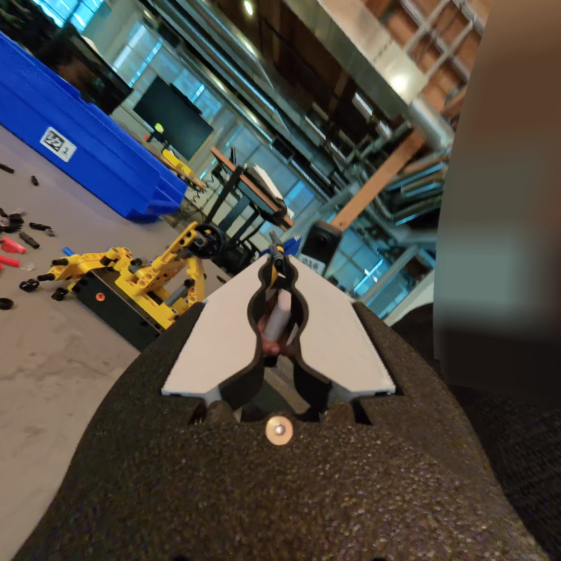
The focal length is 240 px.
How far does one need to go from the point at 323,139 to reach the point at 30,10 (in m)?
3.656

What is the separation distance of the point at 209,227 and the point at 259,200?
152.9 centimetres

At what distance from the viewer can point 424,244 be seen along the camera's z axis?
3.594 meters

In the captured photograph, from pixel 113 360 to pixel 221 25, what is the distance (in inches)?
221.83

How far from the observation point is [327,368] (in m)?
0.069

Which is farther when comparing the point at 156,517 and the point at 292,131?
the point at 292,131

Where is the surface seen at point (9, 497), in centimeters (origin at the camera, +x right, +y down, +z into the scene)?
(-10.7, 8.6, 9.3)

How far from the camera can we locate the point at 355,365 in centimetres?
7.1

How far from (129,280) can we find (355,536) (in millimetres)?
220

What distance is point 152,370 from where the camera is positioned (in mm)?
69

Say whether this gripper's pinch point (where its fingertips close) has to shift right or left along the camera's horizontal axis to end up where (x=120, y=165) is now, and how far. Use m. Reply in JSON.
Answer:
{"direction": "left", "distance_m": 0.258}

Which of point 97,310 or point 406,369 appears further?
point 97,310

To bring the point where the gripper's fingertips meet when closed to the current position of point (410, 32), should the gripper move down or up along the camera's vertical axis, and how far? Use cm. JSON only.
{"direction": "up", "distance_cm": 256.5}

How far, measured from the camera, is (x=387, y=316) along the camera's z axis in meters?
2.978

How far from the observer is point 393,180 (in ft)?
9.744

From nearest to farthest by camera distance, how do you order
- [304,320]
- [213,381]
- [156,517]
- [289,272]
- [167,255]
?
[156,517] < [213,381] < [304,320] < [289,272] < [167,255]

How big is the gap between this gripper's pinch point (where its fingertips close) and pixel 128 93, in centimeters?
225.6

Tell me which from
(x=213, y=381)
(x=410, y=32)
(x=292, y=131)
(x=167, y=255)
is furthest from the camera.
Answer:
(x=292, y=131)

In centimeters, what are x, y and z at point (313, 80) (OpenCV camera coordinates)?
(54.4, -325.1, 382.6)

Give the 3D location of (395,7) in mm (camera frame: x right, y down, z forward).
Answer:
(1165, -2757, 2379)

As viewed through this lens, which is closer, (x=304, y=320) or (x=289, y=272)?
(x=304, y=320)

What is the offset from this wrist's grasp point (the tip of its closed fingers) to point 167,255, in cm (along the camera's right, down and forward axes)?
(-8.7, -0.5, 2.9)

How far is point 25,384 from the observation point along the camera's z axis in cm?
12.5

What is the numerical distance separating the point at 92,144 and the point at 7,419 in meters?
0.411

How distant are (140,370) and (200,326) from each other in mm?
22

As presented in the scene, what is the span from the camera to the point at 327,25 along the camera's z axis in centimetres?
208.8

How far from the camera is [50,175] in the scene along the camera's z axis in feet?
1.107
